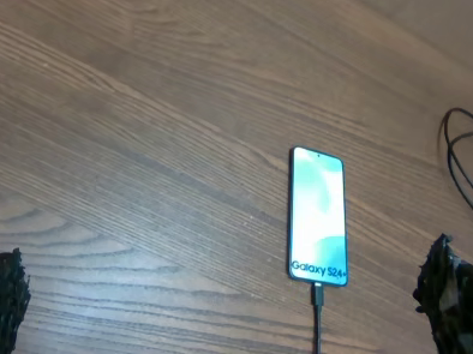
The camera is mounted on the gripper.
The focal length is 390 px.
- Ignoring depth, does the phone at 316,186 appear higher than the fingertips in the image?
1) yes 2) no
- 1
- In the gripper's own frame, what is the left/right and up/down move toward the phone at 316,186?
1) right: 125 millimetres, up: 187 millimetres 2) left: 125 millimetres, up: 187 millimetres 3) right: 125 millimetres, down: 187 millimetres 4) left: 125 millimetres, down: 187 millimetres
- 3
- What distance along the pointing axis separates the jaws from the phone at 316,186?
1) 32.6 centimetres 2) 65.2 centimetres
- 1
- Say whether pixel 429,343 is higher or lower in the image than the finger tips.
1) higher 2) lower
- 2
